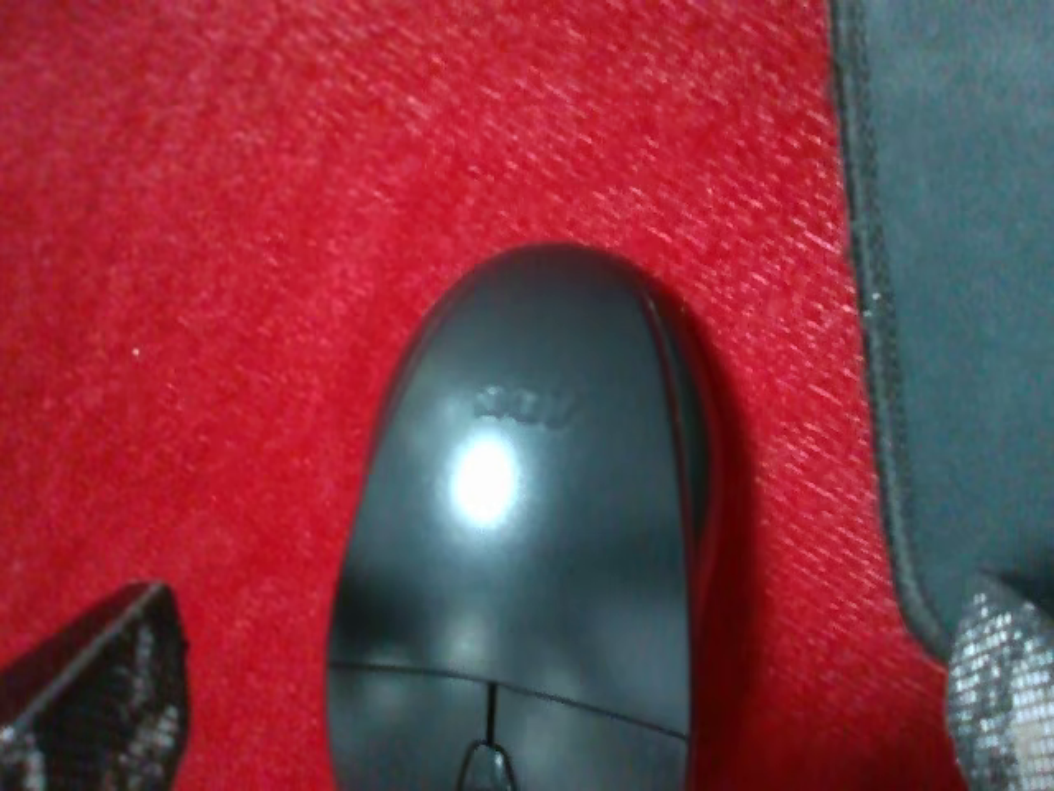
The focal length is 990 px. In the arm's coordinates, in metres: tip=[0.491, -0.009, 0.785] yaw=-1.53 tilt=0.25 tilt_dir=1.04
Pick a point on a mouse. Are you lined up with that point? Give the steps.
Mouse: at (527, 528)
Going straight down, the gripper lands at: (582, 596)
Offset right in the image ≈ -0.008 m
Offset up in the image ≈ 0.008 m
Image right, in the arm's axes = (cos(yaw), sin(yaw)) = (cos(-1.53), sin(-1.53)) = (0.041, -0.999)
Image up, in the arm's axes = (-sin(yaw), cos(yaw)) = (0.999, 0.041)
Move = offset right × image right + offset up × image up = -0.008 × (0.041, -0.999) + 0.008 × (0.999, 0.041) = (0.008, 0.008) m
Target = tip + move = (0.491, -0.009) + (0.008, 0.008) = (0.499, -0.001) m
Length of the move = √(0.008² + 0.008²) = 0.011 m
Lined up (within 0.02 m)? 0.011 < 0.02, so yes
